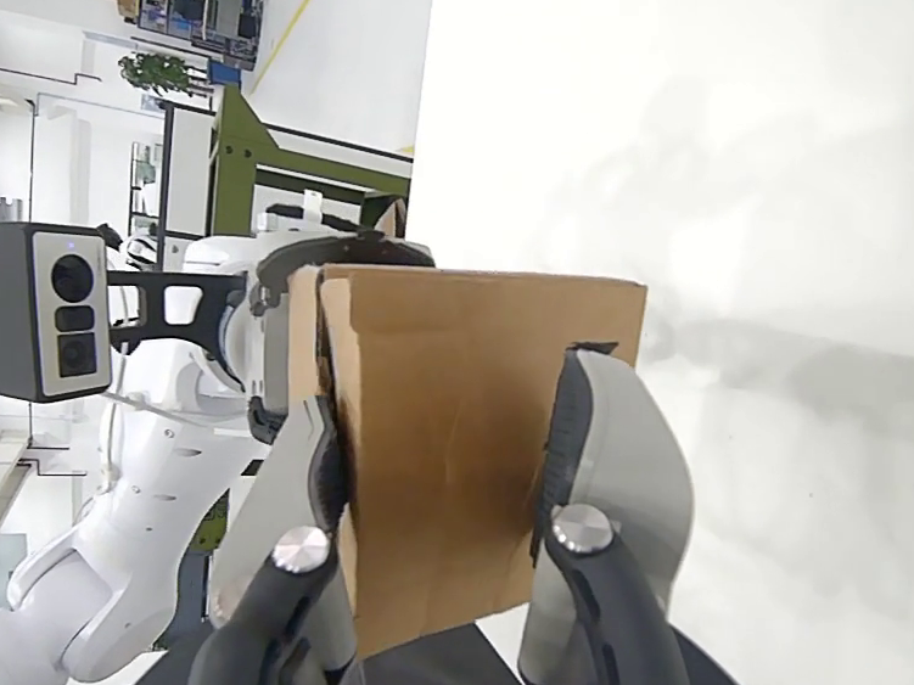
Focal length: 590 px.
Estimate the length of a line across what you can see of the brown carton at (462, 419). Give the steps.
Actual span ≈ 7.9 cm
Edge pixels: (455, 624), (468, 274)
Span in the image = √((468 − 455)² + (624 − 274)²) = 350 px
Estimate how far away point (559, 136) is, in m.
0.375
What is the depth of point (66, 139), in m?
4.371
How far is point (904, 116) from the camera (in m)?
0.195
